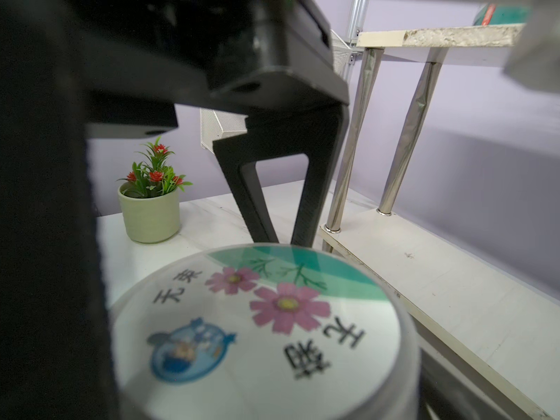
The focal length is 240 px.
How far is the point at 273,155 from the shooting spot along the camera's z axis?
10.6 cm

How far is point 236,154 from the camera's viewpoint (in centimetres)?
11.5

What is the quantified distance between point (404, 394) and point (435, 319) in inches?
12.71

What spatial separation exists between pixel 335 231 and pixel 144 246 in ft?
1.175

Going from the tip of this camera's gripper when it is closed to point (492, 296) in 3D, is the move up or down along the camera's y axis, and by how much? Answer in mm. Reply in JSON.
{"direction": "down", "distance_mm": 65}

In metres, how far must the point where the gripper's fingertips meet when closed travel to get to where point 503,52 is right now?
0.309

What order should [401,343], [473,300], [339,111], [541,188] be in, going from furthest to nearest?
[541,188]
[473,300]
[339,111]
[401,343]

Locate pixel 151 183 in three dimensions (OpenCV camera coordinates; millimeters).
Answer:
(-233, -45, 410)

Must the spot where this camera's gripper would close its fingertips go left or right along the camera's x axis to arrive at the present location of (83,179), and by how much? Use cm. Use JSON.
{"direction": "left", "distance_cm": 2.3}

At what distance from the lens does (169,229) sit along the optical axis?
0.446 meters

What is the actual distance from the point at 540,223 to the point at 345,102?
2.081 ft

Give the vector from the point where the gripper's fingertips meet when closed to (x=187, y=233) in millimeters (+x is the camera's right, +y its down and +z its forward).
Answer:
(-189, -3, 384)

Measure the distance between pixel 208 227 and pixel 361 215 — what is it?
329 mm

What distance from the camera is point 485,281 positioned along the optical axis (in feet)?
1.252

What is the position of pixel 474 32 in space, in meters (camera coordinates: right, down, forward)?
(0.173, -0.148, 0.218)

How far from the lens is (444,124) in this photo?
591mm

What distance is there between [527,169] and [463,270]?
0.276 meters

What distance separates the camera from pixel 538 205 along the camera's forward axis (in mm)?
495

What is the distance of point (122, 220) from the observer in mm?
484

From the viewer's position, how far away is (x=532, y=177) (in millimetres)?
494

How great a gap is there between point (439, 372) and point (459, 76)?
2.223 ft

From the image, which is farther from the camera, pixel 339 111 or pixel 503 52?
pixel 503 52

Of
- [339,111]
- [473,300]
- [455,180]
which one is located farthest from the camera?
[455,180]

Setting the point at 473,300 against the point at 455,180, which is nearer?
the point at 473,300

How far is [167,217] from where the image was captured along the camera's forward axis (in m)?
0.428

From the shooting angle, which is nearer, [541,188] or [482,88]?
[541,188]

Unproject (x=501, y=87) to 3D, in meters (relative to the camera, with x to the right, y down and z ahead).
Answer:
(0.446, -0.233, 0.502)
